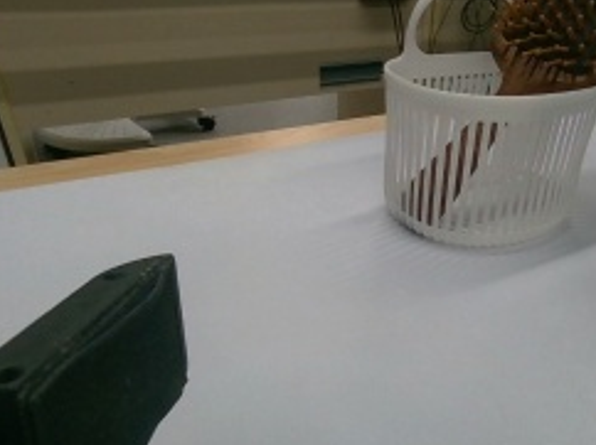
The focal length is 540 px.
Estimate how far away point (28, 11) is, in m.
1.11
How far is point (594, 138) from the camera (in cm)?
49.6
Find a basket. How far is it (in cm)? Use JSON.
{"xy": [486, 148], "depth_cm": 27.7}
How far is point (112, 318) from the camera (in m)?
0.07
